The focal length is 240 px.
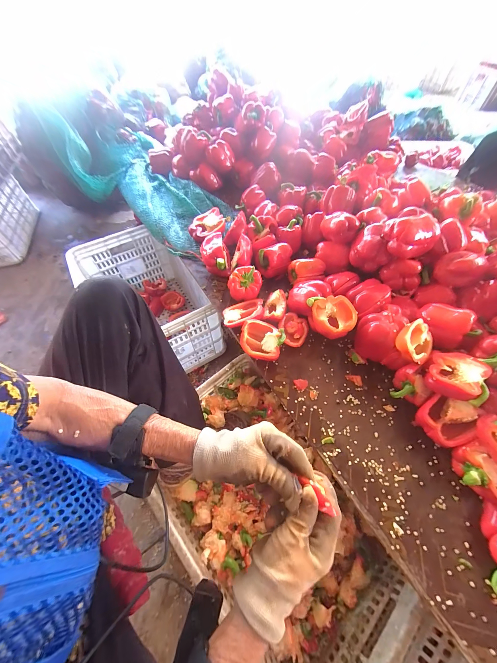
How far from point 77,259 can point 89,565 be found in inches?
36.40

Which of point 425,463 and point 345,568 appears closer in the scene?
point 425,463

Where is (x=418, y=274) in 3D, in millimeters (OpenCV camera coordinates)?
(382, -128, 543)

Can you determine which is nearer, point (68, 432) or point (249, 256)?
point (68, 432)

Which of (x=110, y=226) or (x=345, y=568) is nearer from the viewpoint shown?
(x=345, y=568)

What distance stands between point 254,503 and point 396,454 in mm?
303

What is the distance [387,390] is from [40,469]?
535 millimetres

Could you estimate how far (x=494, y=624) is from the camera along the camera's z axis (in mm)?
312

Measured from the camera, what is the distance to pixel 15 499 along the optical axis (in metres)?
0.176

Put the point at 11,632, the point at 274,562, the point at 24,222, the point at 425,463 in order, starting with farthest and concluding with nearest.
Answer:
the point at 24,222
the point at 425,463
the point at 274,562
the point at 11,632

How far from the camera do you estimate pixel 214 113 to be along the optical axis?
0.950 m

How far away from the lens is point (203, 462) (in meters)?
0.280

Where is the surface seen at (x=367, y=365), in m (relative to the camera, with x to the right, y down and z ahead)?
(0.255, 0.073, 0.517)

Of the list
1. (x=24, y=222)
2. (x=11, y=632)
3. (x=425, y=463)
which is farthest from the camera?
(x=24, y=222)

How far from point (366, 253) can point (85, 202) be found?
1.416 meters

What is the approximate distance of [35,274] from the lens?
119.4 cm

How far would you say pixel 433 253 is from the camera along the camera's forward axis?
0.573 meters

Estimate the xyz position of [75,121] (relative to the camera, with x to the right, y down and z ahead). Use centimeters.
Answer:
(-68.7, -83.5, 96.4)

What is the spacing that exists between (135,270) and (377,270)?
0.906 m

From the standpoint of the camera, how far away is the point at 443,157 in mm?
1252

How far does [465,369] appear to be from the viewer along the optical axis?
16.01 inches

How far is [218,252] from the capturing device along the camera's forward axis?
594 millimetres

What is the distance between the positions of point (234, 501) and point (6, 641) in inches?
16.22
